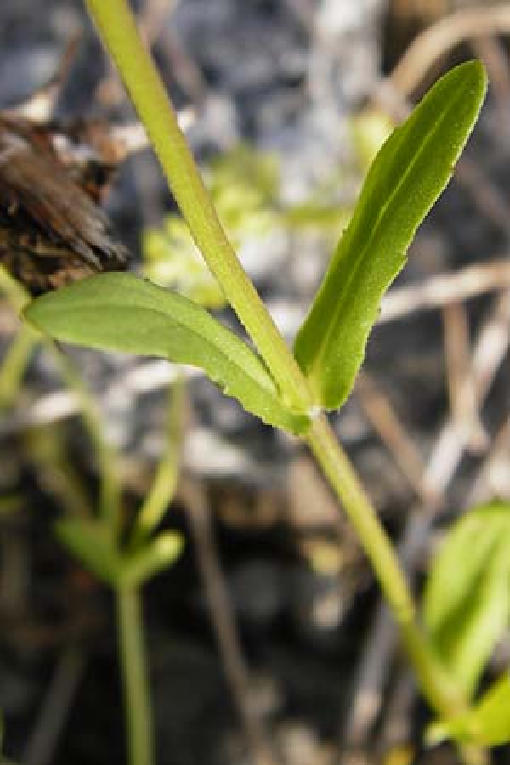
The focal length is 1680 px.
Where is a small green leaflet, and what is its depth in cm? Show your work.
Position in the image: (385, 232)
Edges: (317, 398), (470, 62)
Size in pixels = sqrt((470 - 317)**2 + (398 - 62)**2) = 369 px
Actual size ~ 2.0 cm
Distance from the camera = focal length * actual size / size in pixels = 1680 * 2.0 / 369 = 9.1 cm
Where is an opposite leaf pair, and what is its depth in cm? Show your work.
Position in the image: (335, 300)
Edges: (77, 344), (485, 89)
Size in pixels = sqrt((485 - 77)**2 + (344 - 89)**2) = 481 px
Actual size ~ 2.6 cm
Distance from the camera = focal length * actual size / size in pixels = 1680 * 2.6 / 481 = 9.1 cm
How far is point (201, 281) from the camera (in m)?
0.128
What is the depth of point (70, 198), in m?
0.093
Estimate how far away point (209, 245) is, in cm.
8.4
